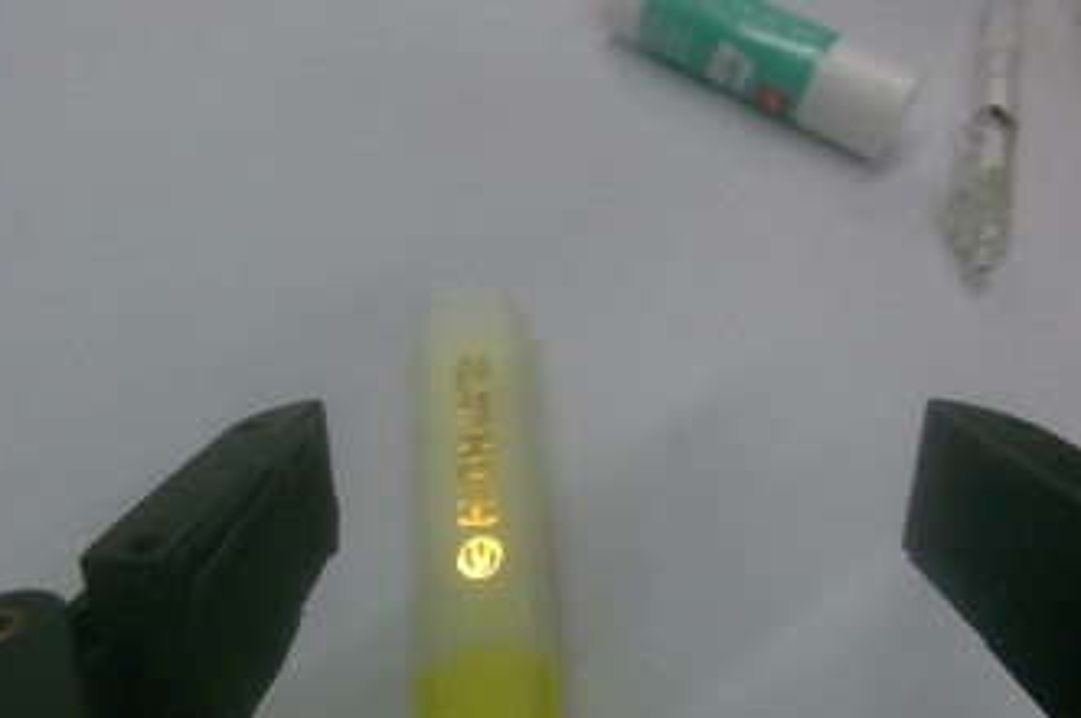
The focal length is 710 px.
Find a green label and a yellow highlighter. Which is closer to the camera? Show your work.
Green label: pixel (739, 40), depth ≈ 20.1 cm
Yellow highlighter: pixel (488, 677), depth ≈ 11.6 cm
Depths: 11.6 < 20.1
Answer: yellow highlighter
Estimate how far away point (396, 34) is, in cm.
23.0
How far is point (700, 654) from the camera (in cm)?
13.5
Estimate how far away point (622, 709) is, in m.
0.129
